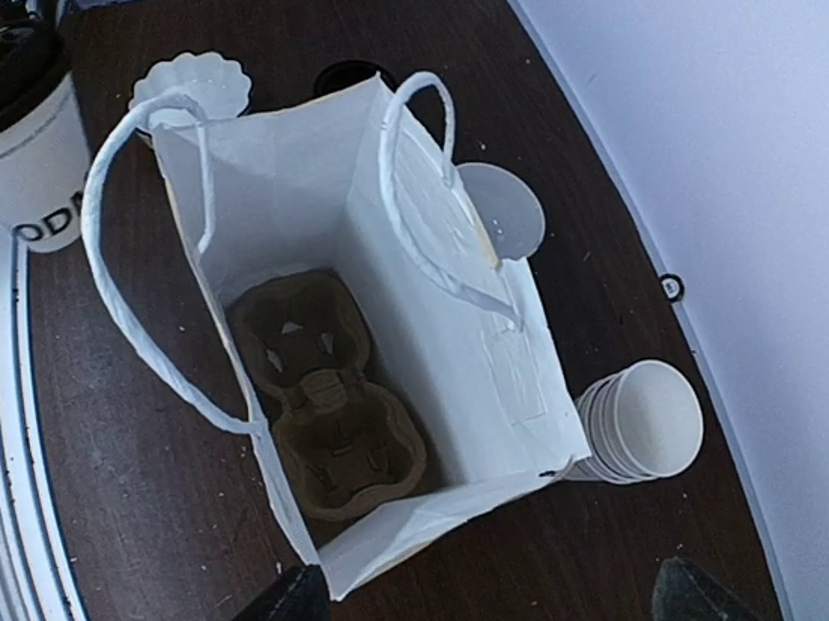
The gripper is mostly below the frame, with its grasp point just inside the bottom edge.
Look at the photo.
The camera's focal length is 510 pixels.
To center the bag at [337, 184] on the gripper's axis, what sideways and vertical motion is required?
3.8 in to the left; 1.7 in up
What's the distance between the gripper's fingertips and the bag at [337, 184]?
10.8 in
